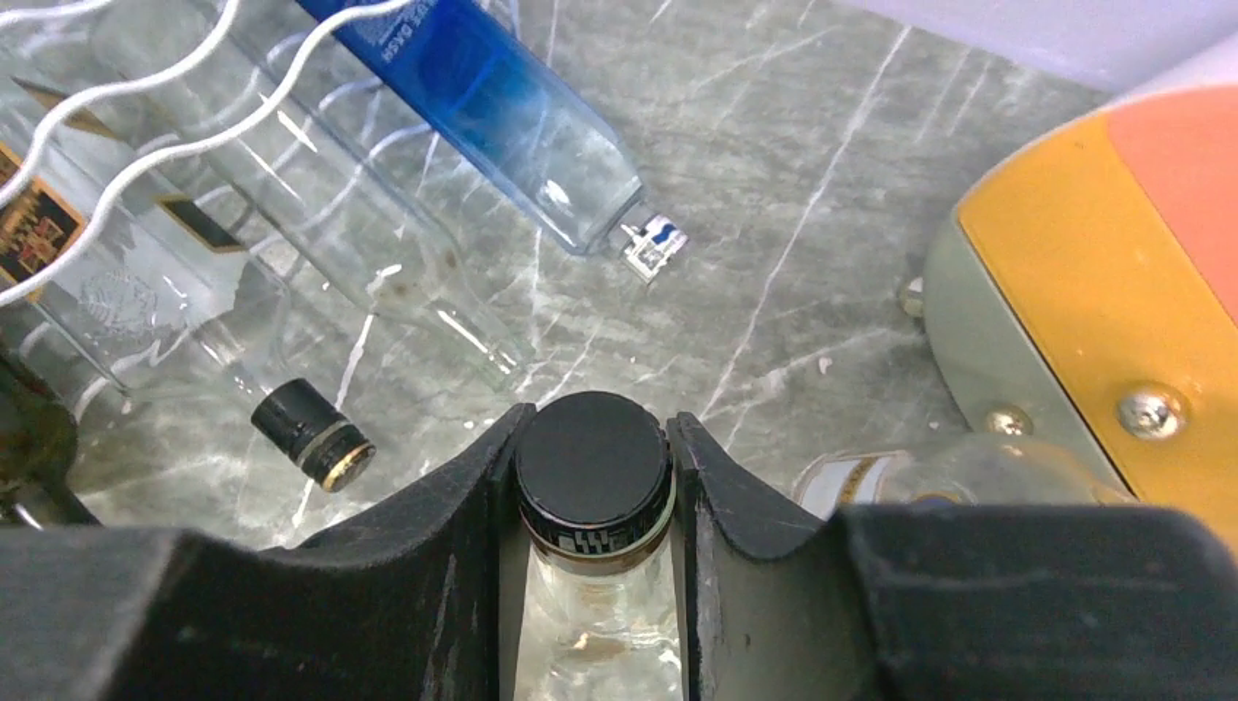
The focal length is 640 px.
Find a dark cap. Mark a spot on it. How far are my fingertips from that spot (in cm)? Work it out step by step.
Where the fingertips would meet: pixel (605, 427), depth ≈ 14.9 cm
Dark cap: pixel (590, 459), depth ≈ 11.4 cm
Ahead = object depth - fingertip depth = 11.4 - 14.9 = -3.5 cm
Right of the fingertips ≈ -0.1 cm
Down from the fingertips ≈ 0.1 cm
Straight-line distance = sqrt(ahead^2 + right^2 + down^2) = sqrt((-3.5)^2 + (-0.1)^2 + 0.1^2) = 3.5 cm
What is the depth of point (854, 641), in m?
0.036
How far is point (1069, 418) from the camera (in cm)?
29.4
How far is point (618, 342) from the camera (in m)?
0.365
